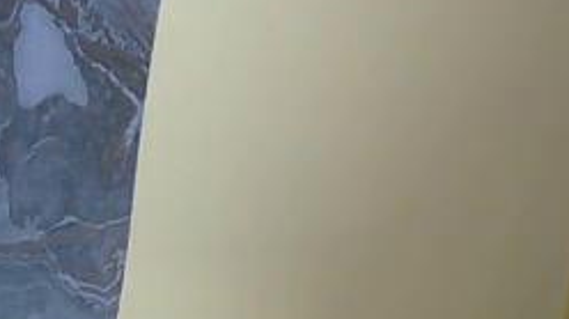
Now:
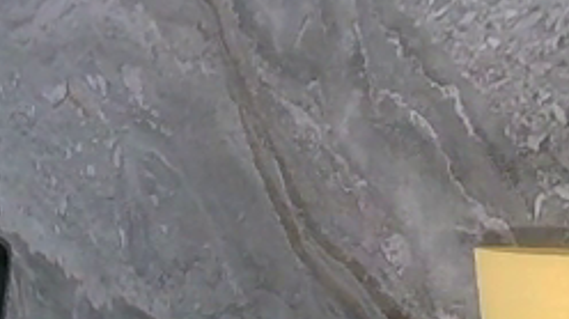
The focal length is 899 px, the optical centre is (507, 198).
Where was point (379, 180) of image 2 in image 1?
out of view
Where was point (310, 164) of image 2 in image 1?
out of view
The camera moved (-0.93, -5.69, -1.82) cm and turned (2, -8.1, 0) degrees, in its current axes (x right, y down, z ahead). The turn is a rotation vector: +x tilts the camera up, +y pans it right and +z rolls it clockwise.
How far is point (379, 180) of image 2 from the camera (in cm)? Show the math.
Match in image 1: out of view, so can't triangulate
Depth by eye ≈ 14.5 cm
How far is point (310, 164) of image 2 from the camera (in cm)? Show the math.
Match in image 1: out of view, so can't triangulate
Depth by eye ≈ 15.6 cm
